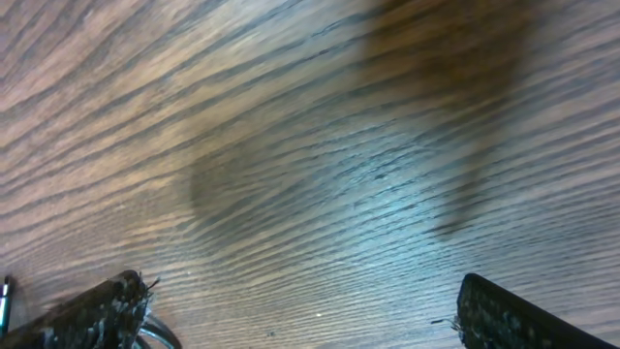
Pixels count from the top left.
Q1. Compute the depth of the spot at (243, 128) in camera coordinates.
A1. The camera is 10.1 cm from the spot at (243, 128).

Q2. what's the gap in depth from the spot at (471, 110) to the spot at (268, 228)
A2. That's about 3.7 cm.

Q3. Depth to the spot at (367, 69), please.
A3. It's roughly 8.5 cm from the lens.

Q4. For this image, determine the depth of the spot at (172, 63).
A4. 9.4 cm, roughly.

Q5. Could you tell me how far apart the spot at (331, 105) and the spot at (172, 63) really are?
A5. The distance is about 4.9 cm.

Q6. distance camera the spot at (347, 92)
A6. I'd say 8.9 cm.

